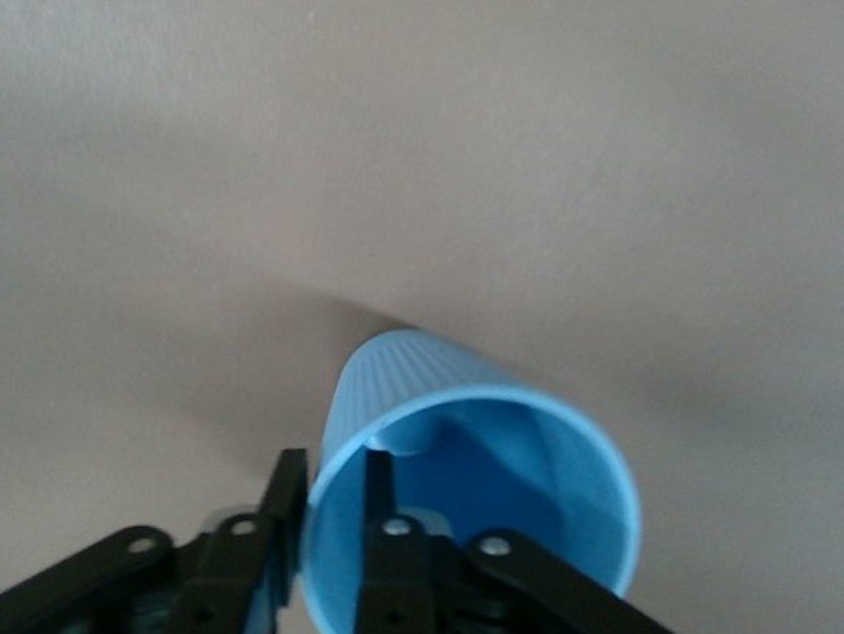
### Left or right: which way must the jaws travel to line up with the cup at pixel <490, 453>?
right

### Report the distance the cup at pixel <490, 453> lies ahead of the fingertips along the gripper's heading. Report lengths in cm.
approx. 5.3 cm

